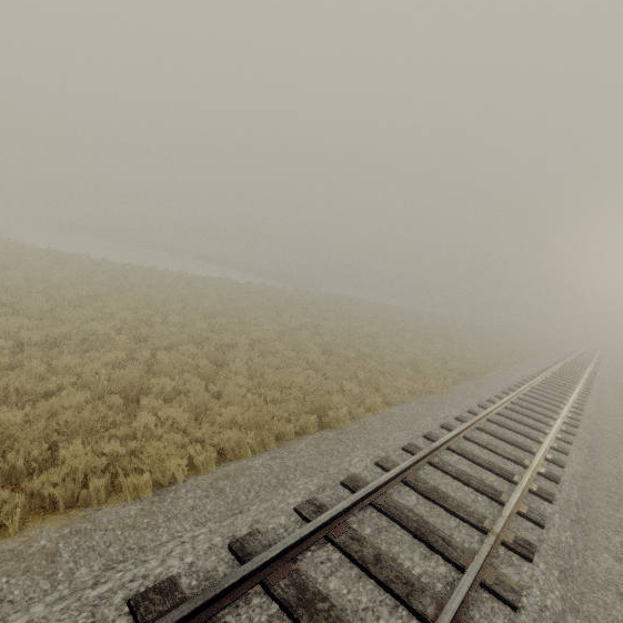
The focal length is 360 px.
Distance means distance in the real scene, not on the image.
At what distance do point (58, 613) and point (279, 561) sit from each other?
1.99m

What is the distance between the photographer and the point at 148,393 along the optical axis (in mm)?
8252

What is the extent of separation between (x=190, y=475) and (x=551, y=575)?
519 centimetres

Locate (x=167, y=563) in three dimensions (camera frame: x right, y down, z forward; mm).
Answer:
(-1469, 2558, 3700)

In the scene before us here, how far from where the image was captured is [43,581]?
3.38 m

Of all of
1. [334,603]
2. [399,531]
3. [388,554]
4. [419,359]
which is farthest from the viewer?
[419,359]

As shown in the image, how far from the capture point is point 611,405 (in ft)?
56.4

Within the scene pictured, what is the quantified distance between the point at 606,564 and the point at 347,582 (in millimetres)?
4476

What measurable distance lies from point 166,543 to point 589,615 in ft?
17.0

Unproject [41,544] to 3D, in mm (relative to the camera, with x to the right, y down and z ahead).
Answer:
(-2784, 2401, 3727)

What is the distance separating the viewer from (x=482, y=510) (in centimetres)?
596

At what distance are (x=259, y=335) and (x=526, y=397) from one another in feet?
35.9

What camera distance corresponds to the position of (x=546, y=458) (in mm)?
8555

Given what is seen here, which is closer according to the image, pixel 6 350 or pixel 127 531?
pixel 127 531

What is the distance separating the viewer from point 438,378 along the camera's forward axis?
15054mm

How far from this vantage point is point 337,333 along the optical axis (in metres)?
19.9

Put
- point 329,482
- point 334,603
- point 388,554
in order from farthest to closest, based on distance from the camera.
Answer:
point 329,482, point 388,554, point 334,603

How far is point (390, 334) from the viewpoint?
927 inches

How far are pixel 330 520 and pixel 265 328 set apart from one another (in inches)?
497

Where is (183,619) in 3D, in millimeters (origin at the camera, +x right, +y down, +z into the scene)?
(-1054, 2530, 3020)

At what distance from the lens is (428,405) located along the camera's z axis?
10.9m

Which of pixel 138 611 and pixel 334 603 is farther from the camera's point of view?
pixel 334 603

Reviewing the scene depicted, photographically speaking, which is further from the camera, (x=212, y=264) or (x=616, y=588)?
(x=212, y=264)
